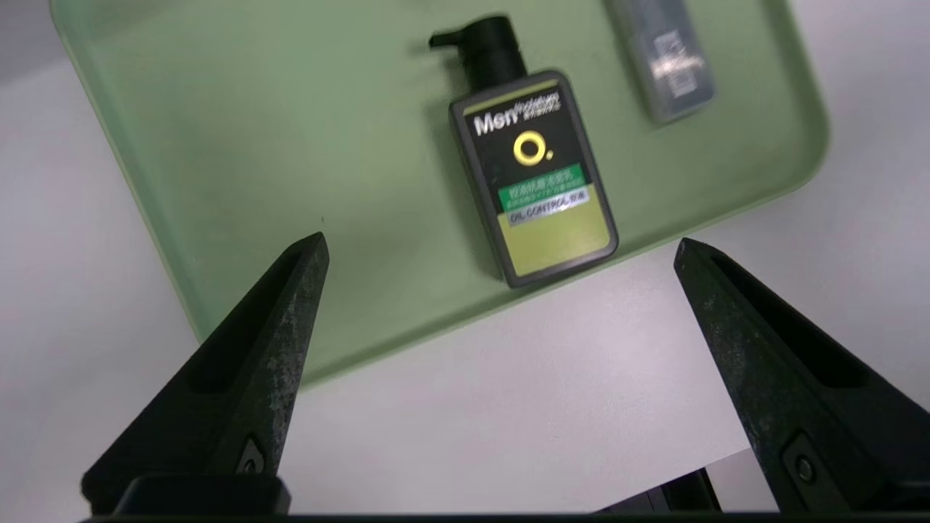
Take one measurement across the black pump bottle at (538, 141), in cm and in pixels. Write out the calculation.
True size ≈ 6.1 cm
Edges: (467, 165), (583, 127)
Size in the image = √((583 - 467)² + (165 - 127)²) = 122 px
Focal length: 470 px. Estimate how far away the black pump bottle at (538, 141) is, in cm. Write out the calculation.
Distance from the camera = focal length × true size / size in the image = 470 × 6.1 / 122 = 23.5 cm
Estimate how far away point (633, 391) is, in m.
0.284
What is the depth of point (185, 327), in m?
0.273
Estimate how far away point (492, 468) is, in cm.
28.4
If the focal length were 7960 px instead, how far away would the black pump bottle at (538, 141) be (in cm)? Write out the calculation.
Distance from the camera = focal length × true size / size in the image = 7960 × 6.1 / 122 = 398.0 cm
